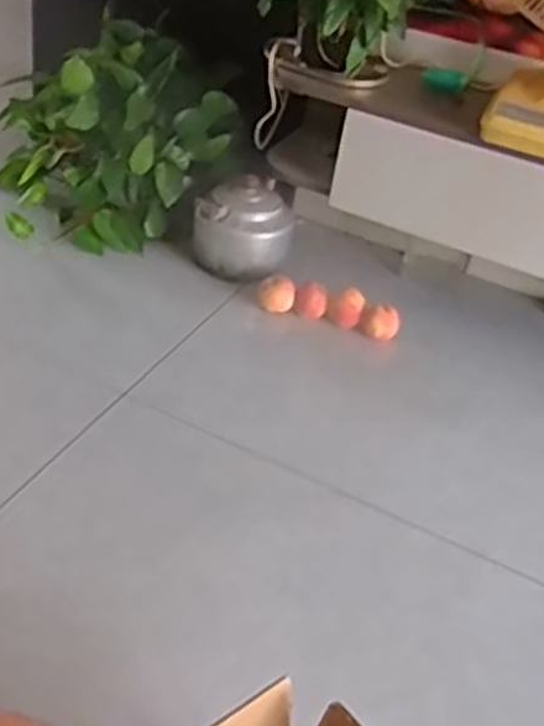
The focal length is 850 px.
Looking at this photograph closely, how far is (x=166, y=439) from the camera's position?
1.325m

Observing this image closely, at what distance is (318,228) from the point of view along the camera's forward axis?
1898mm

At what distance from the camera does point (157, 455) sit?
4.225 ft

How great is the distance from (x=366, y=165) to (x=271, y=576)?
2.632 feet

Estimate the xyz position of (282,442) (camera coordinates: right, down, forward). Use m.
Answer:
(0.016, 0.131, 1.405)

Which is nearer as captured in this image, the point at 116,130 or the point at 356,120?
the point at 356,120

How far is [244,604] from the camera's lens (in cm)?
108.2

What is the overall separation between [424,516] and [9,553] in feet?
2.023

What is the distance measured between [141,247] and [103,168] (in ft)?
0.567

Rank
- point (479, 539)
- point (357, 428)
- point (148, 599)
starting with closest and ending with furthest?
1. point (148, 599)
2. point (479, 539)
3. point (357, 428)

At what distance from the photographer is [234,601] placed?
1083 millimetres

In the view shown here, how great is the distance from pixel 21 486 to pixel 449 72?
3.373 feet

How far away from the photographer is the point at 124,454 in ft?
4.136

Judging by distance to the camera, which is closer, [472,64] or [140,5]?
[472,64]

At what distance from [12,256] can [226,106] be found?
520 mm

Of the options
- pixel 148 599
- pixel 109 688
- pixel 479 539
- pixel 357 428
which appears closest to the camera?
pixel 109 688

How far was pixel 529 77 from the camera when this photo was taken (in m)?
1.492

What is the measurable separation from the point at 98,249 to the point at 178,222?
17.2cm

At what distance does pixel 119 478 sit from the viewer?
1.218 metres

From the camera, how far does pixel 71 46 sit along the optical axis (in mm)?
1837

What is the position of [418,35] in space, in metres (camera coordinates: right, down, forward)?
(0.277, -0.623, 1.639)

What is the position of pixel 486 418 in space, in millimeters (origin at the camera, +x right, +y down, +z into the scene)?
(361, 94, 1459)
